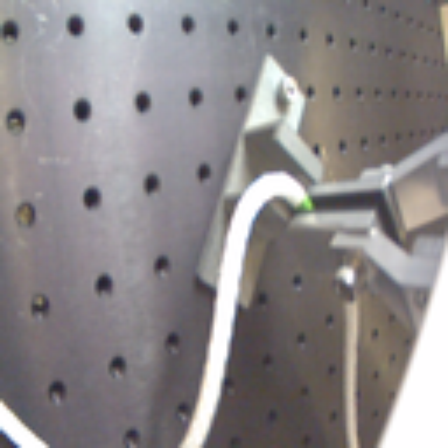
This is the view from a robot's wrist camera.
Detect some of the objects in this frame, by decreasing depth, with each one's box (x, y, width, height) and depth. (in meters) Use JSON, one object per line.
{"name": "gray metal bracket", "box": [196, 56, 126, 252], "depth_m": 0.151}
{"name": "perforated metal panel", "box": [0, 0, 448, 448], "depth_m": 0.133}

